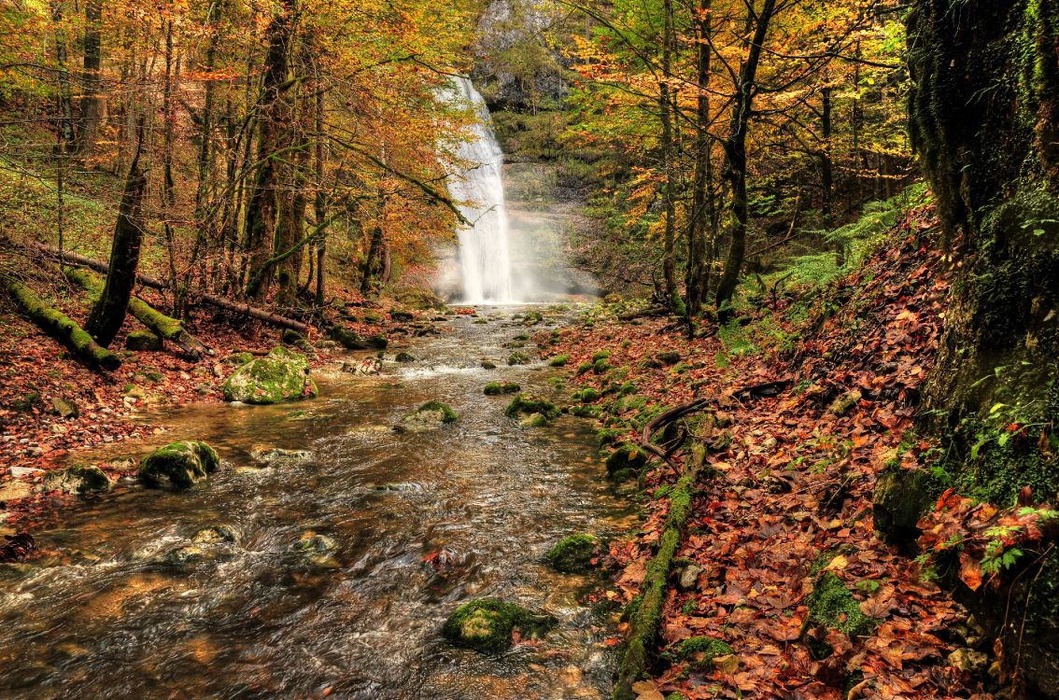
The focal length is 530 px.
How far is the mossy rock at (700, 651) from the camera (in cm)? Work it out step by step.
Endpoints: (674, 651), (733, 651)
Actual size ≈ 34.1 cm
Size in pixels = 733 - 674 = 59 px
Depth = focal length * actual size / size in pixels = 530 * 34.1 / 59 = 306.3 cm
